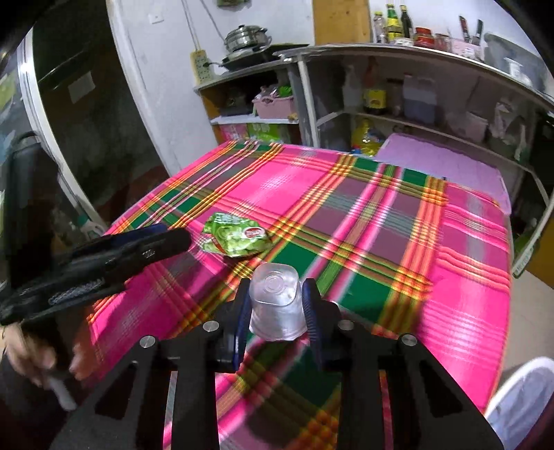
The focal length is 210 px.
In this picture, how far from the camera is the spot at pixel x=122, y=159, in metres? 2.059
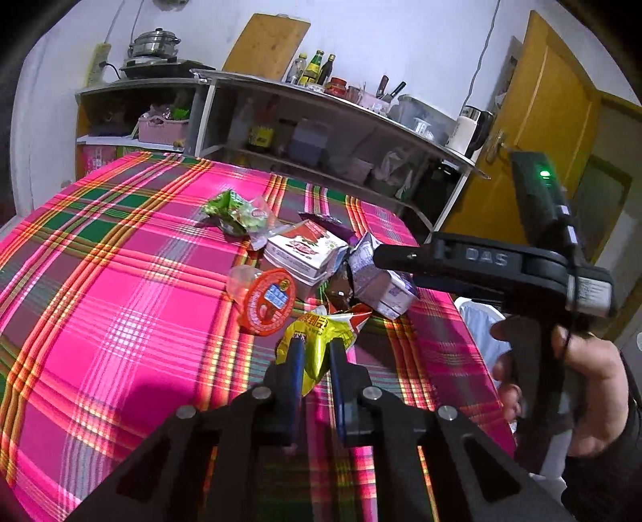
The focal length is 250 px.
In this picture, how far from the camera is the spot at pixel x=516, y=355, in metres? 0.110
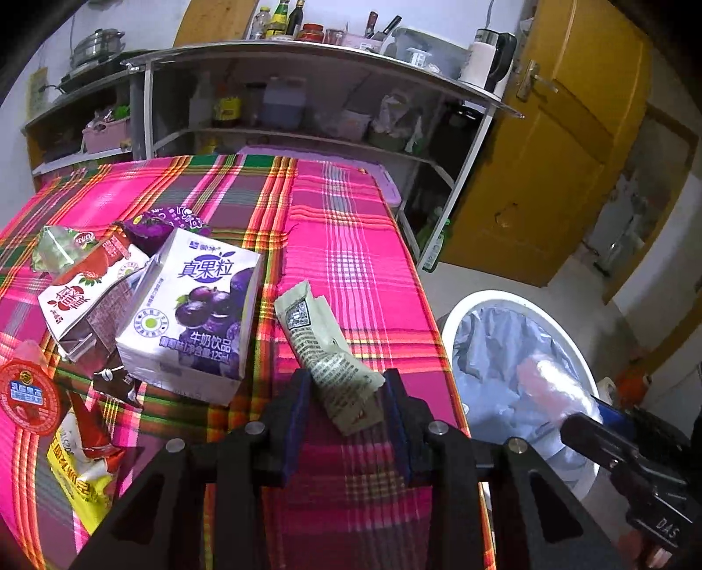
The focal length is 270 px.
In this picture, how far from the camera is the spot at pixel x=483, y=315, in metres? 0.270
